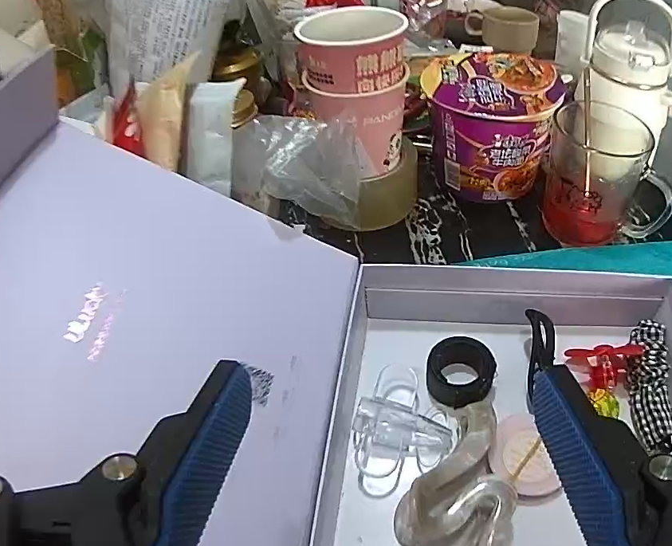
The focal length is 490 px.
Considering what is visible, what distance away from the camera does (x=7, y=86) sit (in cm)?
20.5

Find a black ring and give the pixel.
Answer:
(460, 370)

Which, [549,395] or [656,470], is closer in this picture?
[656,470]

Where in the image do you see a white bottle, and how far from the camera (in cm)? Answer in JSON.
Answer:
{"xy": [634, 83], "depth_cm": 35.8}

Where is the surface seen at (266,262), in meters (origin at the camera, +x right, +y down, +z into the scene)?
(-0.041, -0.006, 0.284)

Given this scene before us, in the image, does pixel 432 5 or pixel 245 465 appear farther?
pixel 432 5

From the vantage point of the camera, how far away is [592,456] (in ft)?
0.253

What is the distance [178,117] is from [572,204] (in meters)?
0.313

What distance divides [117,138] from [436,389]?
0.284m

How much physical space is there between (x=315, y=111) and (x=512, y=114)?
6.33 inches

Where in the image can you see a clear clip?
[391, 418]

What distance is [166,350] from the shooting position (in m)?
0.227

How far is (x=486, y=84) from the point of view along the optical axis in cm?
40.4

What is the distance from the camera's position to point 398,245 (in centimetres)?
42.4

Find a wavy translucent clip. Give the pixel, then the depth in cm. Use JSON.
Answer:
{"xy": [462, 505], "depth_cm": 22.5}

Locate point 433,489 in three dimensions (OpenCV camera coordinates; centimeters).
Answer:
(4.7, 11.1, 22.9)

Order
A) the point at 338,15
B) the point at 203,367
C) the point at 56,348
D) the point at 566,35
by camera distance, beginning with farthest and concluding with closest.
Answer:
the point at 566,35 → the point at 338,15 → the point at 203,367 → the point at 56,348

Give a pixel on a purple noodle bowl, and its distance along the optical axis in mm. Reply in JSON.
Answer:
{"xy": [498, 123], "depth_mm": 372}

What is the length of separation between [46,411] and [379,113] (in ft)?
1.006

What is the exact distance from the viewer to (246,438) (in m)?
0.220

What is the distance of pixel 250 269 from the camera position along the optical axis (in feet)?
0.903

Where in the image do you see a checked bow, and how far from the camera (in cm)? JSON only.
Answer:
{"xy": [651, 386], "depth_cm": 25.9}

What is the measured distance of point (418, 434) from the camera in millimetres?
291
